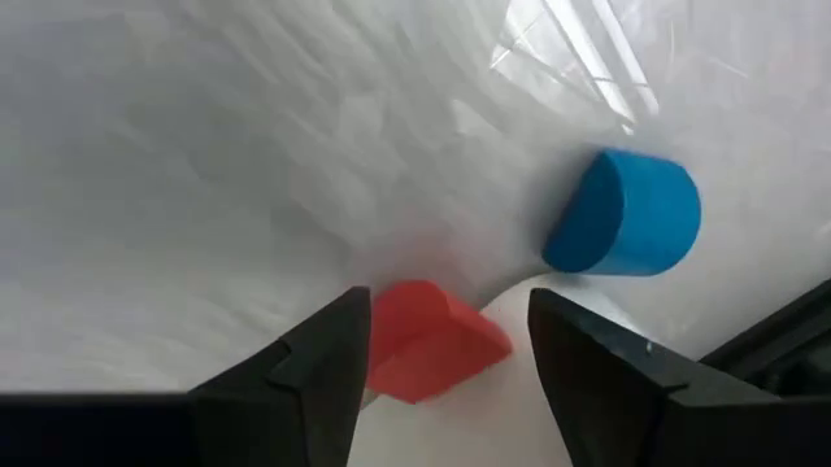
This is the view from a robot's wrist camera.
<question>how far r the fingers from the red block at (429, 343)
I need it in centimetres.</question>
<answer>1.5 centimetres.</answer>
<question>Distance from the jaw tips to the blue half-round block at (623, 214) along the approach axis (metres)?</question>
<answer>0.011 metres.</answer>
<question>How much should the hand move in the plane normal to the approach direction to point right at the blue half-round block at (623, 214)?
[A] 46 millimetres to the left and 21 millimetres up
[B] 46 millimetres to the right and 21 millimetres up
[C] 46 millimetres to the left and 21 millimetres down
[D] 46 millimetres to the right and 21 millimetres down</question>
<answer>B</answer>
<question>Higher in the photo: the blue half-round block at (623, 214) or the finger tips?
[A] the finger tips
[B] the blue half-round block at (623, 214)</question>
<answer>B</answer>
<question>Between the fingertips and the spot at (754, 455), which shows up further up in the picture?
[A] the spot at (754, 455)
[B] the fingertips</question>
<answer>B</answer>
